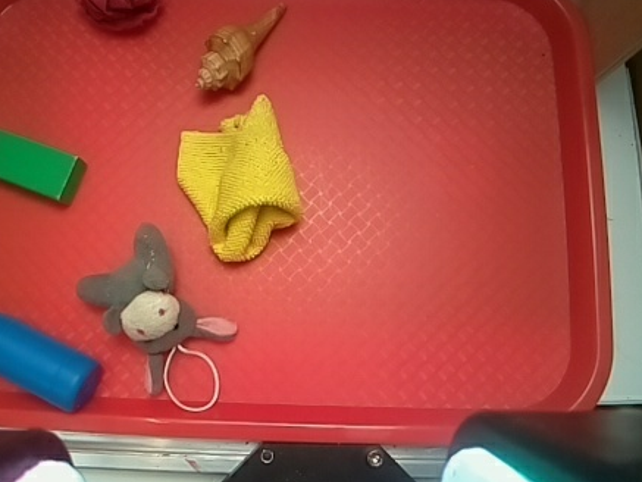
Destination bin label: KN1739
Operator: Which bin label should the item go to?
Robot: KN1739
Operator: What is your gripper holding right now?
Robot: Nothing
Operator: What distance is the green block @ (31, 168) from the camera at?
Robot: The green block @ (31, 168) sits about 0.27 metres away.
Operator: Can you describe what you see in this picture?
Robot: A red tray holds a yellow cloth, a spiral seashell, a grey plush toy with a white loop, a green block, a blue cylinder and a dark red object at the top edge.
Operator: How far is point (196, 109) from where the picture was taken?
Robot: Estimated at 0.30 metres.
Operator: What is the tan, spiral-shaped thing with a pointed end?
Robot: It is a seashell.
